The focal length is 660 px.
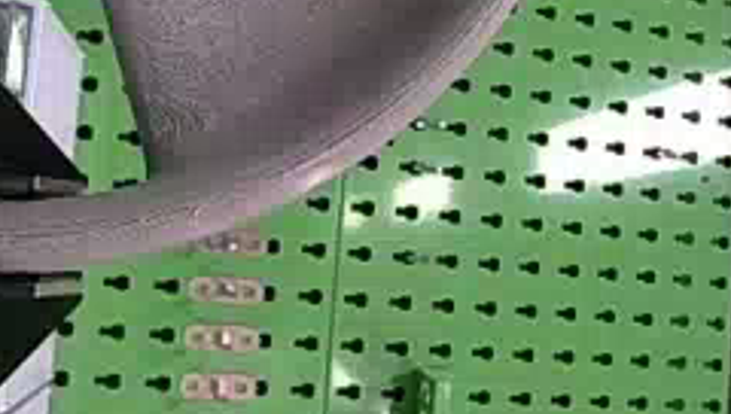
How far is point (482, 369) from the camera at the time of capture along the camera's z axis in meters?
0.725

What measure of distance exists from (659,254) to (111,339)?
62.0 cm

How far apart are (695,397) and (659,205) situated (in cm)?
23.2

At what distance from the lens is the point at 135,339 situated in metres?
0.652

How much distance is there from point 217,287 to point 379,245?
176mm

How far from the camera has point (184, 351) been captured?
66.0cm

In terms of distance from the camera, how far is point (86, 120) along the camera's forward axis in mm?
657

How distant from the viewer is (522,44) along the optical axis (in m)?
0.763

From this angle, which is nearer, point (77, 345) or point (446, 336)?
point (77, 345)

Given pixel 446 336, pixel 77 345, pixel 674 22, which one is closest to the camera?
pixel 77 345

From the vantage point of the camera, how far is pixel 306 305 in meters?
0.689

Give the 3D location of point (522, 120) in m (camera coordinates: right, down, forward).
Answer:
(0.177, -0.098, 0.756)

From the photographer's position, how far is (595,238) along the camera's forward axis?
0.765m

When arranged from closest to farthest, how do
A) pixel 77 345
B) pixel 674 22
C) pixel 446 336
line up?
pixel 77 345 < pixel 446 336 < pixel 674 22

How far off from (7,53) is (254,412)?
1.330 ft

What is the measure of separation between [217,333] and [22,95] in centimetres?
29.3

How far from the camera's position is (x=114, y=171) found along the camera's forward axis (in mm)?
659

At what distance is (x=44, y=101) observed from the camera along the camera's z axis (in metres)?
0.539

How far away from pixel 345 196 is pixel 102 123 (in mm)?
260

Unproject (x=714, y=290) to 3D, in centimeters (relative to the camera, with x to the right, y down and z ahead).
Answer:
(41.7, 10.1, 79.3)

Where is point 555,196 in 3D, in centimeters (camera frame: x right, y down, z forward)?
(21.6, -1.2, 75.9)

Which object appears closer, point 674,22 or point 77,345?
point 77,345
